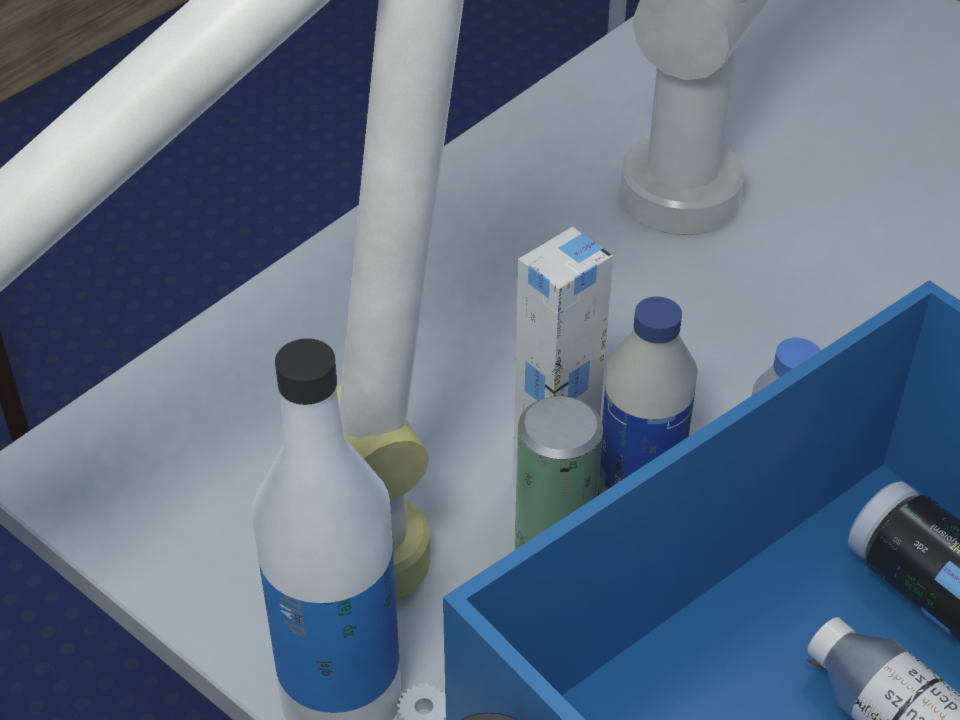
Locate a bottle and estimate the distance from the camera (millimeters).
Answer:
(326, 555), 841 millimeters

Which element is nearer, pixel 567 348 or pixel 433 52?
pixel 433 52

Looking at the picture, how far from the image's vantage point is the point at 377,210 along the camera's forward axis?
2.784ft

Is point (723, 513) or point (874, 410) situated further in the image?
point (874, 410)

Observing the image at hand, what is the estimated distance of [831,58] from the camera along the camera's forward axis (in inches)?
58.92

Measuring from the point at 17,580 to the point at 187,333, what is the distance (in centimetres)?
98.3

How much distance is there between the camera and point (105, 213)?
2.613 m

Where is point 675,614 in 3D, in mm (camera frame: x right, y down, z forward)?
(129, 167, 1041)

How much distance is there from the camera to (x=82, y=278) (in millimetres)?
2500

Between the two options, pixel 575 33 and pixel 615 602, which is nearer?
pixel 615 602

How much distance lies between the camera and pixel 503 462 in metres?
1.139

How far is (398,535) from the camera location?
1.033 metres

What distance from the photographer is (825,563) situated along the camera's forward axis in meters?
1.071

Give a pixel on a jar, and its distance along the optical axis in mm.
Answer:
(913, 551), 1011 mm

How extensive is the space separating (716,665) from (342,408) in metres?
0.293

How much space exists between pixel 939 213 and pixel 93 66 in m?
1.962

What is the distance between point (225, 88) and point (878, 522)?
533mm

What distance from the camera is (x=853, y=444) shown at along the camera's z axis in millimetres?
1075

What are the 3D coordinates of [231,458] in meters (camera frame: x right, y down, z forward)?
(-0.179, 0.071, 1.141)
